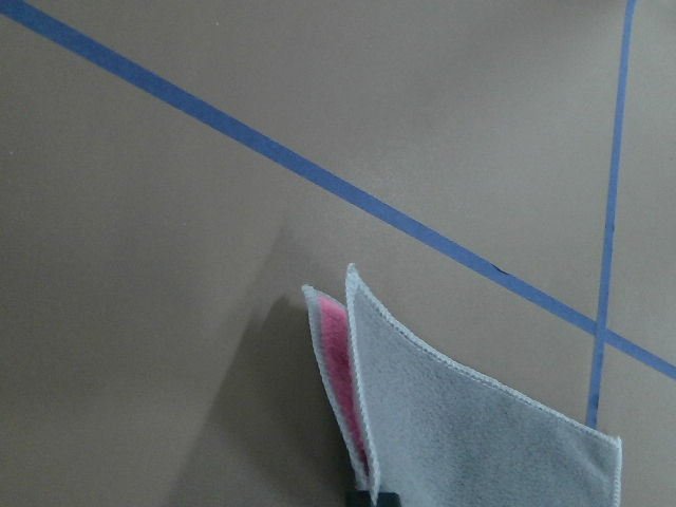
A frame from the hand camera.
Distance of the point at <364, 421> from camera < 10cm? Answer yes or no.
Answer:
No.
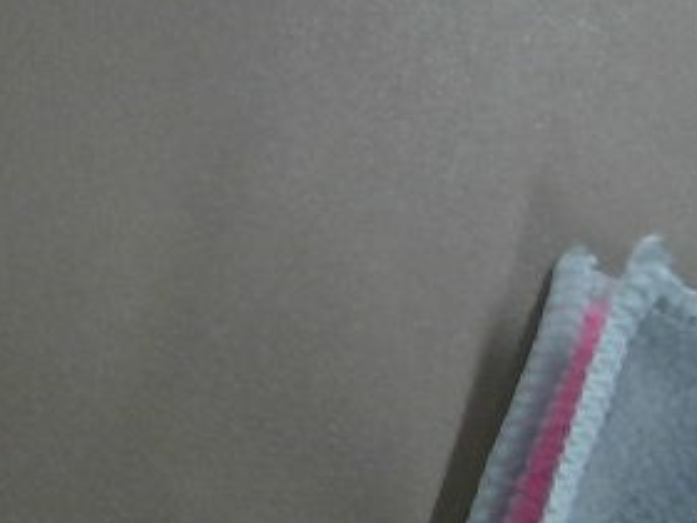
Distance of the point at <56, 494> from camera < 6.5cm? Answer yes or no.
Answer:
No.
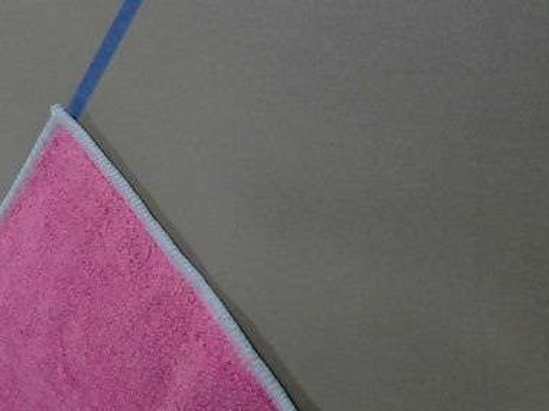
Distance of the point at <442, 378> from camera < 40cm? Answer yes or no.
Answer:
Yes.
